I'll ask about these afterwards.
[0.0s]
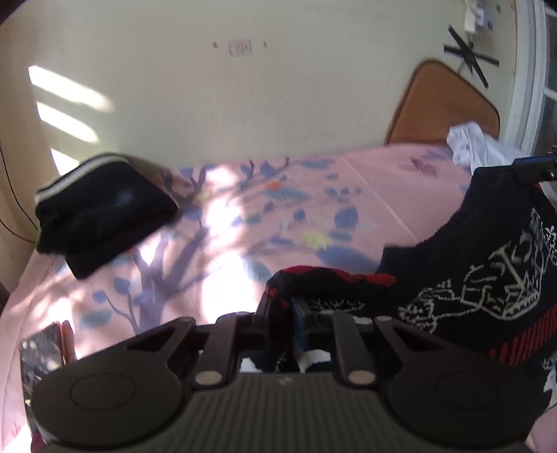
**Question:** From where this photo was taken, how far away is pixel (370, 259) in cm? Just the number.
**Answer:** 23.9

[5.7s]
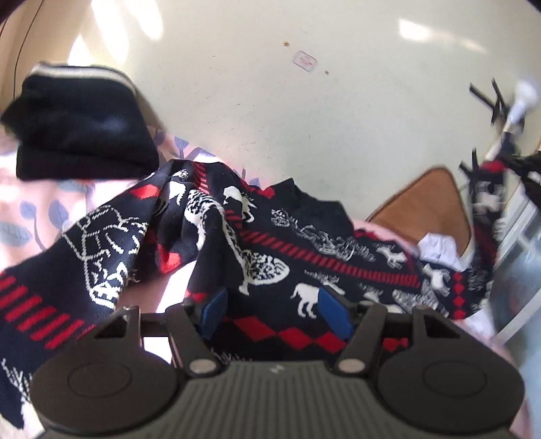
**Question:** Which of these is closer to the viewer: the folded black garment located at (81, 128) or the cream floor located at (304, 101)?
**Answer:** folded black garment

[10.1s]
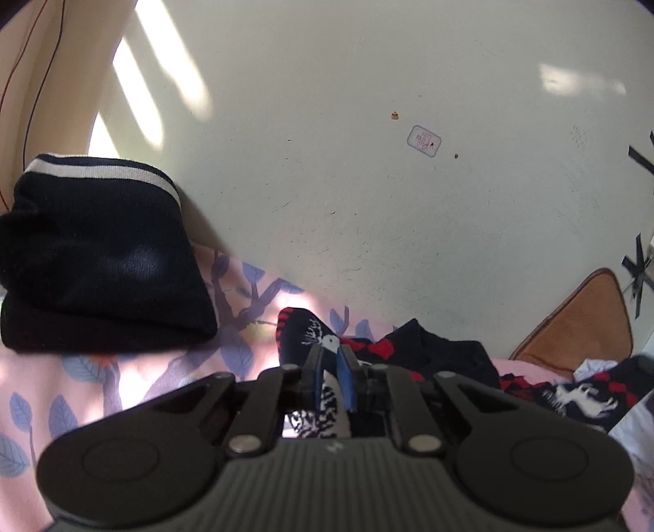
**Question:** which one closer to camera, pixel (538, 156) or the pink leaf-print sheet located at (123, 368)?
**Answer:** pink leaf-print sheet located at (123, 368)

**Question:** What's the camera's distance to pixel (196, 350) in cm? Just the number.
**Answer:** 20.9

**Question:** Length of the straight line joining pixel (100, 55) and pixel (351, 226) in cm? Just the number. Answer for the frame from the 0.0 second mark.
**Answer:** 47.4

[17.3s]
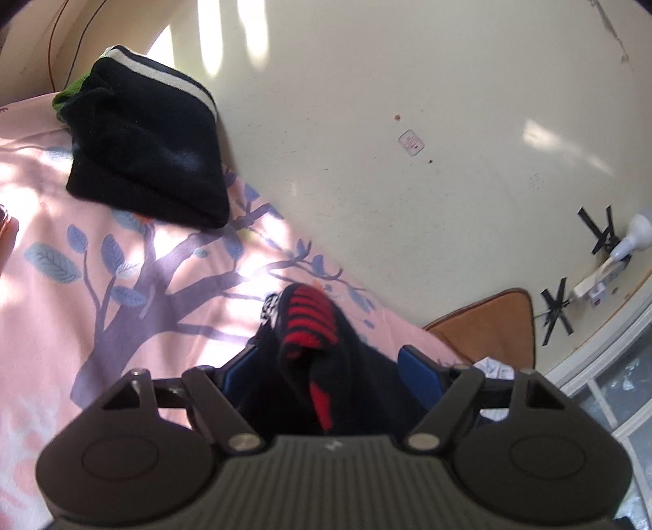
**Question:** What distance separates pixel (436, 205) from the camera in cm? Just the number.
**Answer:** 44.0

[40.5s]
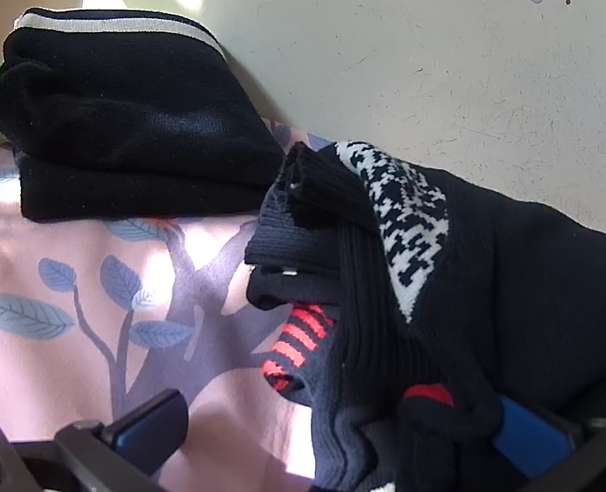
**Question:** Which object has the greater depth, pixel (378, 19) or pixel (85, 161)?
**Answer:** pixel (378, 19)

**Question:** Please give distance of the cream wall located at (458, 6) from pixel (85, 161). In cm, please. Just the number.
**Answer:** 31.5

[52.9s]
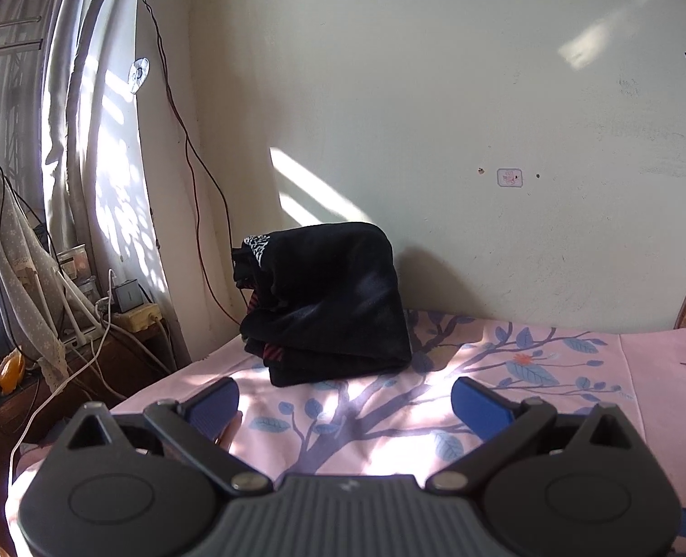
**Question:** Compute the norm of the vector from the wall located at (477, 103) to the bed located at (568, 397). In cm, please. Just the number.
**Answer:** 38.4

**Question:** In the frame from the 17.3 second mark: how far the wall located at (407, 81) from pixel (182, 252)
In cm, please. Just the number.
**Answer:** 34.9

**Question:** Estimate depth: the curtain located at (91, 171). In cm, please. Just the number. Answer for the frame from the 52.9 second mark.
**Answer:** 65.5

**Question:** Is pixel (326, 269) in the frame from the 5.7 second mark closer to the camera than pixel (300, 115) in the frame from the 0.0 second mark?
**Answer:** Yes

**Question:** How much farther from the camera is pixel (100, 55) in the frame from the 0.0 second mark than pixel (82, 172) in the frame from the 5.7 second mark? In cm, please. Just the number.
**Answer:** 6.6

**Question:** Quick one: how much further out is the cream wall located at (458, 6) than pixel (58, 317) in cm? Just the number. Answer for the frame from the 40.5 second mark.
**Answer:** 17.1

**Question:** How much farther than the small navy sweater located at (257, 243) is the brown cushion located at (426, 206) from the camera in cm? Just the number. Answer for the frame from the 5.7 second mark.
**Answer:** 24.9

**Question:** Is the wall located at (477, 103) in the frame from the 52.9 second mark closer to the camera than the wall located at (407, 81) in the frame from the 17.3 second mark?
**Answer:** No

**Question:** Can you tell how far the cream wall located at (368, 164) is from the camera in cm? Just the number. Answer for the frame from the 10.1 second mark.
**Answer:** 30.3

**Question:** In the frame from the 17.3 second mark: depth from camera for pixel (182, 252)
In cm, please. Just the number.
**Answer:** 24.3

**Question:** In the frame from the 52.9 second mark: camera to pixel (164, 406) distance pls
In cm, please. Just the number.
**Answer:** 8.8

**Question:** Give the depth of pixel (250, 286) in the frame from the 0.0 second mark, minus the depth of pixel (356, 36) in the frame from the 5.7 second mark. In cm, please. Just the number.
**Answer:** -8.4

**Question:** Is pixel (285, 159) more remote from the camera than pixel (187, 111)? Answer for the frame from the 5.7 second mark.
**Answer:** Yes

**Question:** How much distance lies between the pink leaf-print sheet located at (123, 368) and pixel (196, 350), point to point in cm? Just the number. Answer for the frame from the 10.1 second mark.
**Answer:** 6.1

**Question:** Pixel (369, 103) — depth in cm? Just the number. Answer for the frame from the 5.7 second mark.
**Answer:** 38.0

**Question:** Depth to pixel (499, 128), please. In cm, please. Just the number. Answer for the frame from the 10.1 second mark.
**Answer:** 28.1

